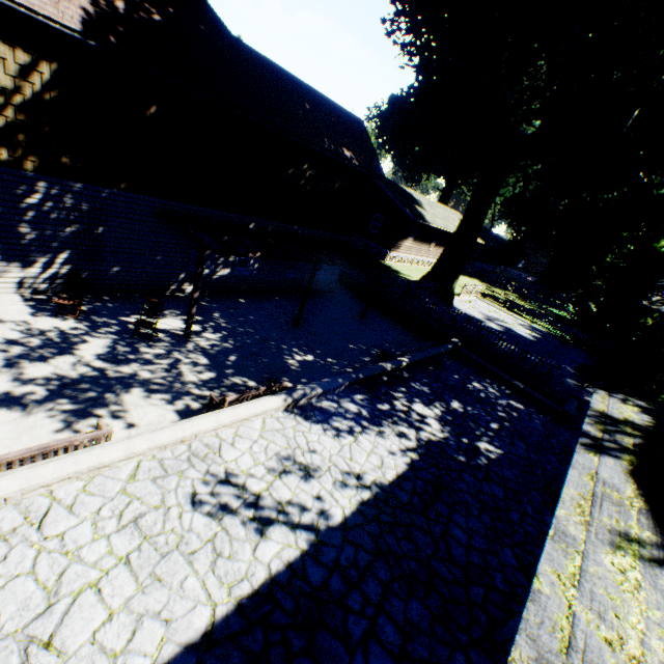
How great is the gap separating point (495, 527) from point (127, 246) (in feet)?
42.8

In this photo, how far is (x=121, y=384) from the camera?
8.09 meters

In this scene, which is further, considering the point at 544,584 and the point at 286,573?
the point at 286,573

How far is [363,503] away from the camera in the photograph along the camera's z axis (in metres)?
6.21

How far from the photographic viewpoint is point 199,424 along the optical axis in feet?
20.1

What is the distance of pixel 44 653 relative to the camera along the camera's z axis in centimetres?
331

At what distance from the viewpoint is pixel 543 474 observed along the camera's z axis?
9102mm

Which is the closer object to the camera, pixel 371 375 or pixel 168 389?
pixel 168 389

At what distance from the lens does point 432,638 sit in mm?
4621

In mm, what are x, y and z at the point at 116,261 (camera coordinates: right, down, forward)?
(-7229, -2352, 11148)

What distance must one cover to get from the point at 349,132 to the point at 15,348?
15.9 m

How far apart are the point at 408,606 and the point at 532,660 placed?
3613mm

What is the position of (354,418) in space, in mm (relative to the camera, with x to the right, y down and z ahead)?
(564, 2191, 8398)

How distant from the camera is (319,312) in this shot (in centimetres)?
1670

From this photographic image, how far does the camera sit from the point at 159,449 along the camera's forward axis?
5.64 m

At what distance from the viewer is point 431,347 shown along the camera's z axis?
17422 mm

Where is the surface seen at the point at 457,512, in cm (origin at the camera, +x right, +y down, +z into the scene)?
(257, 370, 683)

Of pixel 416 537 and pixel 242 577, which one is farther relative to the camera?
pixel 416 537

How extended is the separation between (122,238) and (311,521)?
10.5 metres

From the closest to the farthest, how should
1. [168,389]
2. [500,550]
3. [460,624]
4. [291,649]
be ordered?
[291,649] < [460,624] < [500,550] < [168,389]

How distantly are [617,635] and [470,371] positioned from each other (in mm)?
12393

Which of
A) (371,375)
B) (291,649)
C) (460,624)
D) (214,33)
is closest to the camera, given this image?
(291,649)

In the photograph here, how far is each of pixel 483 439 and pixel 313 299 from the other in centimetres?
1125
